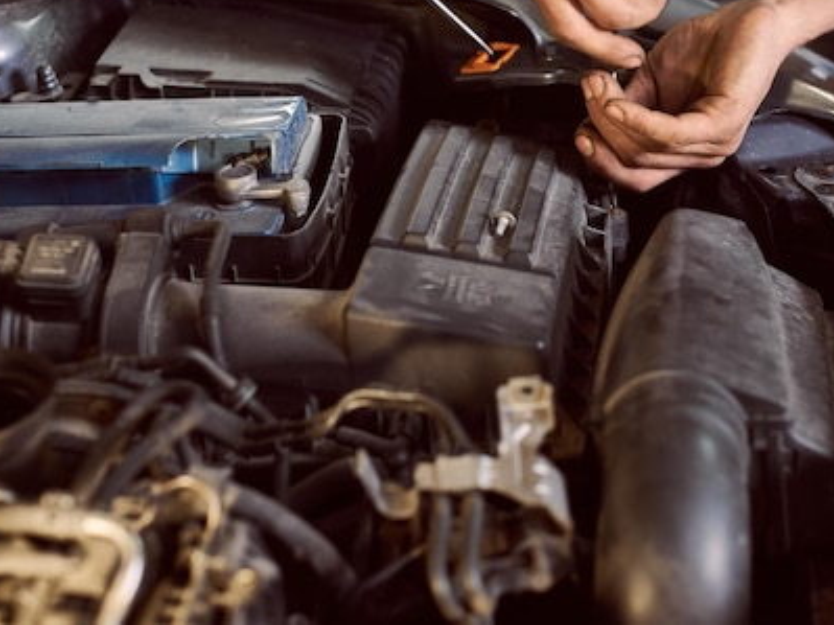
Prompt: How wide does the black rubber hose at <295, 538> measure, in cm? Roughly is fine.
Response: Side to side, the width of the black rubber hose at <295, 538> is about 2 cm.

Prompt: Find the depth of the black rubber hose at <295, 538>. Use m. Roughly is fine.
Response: The black rubber hose at <295, 538> is at a depth of 1.36 m.

